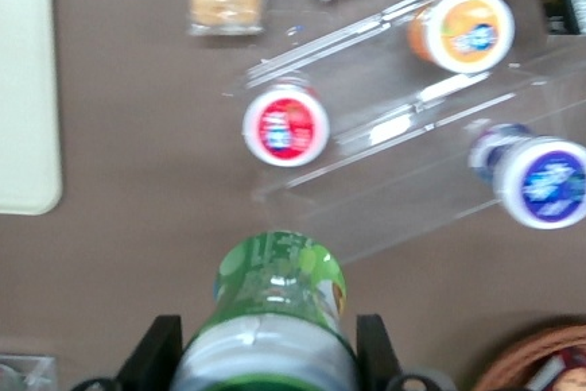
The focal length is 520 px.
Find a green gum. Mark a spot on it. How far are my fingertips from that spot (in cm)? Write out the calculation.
Where the fingertips would meet: pixel (272, 334), depth ≈ 15.5 cm
Green gum: pixel (266, 349), depth ≈ 12.5 cm
Ahead = object depth - fingertip depth = 12.5 - 15.5 = -3.0 cm
Right of the fingertips ≈ 0.0 cm
Down from the fingertips ≈ -0.6 cm
Total distance = √(ahead² + right² + down²) = √((-3.0)² + 0.0² + (-0.6)²) = 3.1 cm
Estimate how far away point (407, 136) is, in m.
0.53
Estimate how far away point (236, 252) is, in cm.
20.0
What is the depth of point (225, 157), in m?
0.55
